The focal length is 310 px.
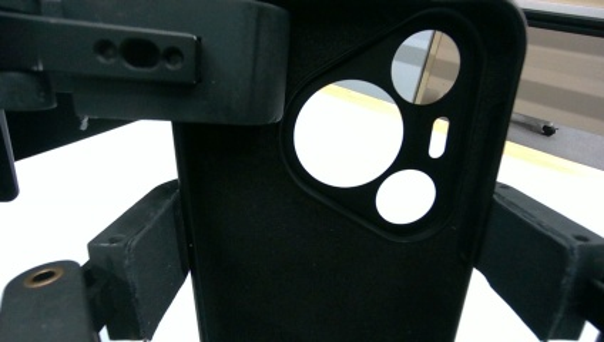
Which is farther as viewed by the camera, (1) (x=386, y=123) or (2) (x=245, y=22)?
(1) (x=386, y=123)

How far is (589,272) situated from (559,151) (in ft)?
6.835

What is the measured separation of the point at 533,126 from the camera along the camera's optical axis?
6.200ft

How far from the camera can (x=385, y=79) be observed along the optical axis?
73mm

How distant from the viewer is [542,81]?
117.3 cm

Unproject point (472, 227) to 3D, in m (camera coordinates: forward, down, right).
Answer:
(0.083, 0.015, 0.046)

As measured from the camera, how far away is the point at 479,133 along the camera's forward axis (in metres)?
0.076

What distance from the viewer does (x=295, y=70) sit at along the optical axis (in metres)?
0.071

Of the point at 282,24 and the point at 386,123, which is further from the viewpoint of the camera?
the point at 386,123

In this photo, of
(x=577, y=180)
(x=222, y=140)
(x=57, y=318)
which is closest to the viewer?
(x=57, y=318)

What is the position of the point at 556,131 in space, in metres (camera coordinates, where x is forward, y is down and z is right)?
(1.836, -0.231, 1.525)

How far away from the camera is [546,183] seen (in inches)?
13.92

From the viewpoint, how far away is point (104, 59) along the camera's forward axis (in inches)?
2.08

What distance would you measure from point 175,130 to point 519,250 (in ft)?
0.281

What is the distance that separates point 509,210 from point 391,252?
0.031 m

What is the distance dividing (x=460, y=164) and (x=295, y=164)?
43 mm

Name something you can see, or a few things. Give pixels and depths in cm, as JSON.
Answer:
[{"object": "case", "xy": [285, 271], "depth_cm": 8.6}]

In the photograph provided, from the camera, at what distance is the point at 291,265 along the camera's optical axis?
86 mm
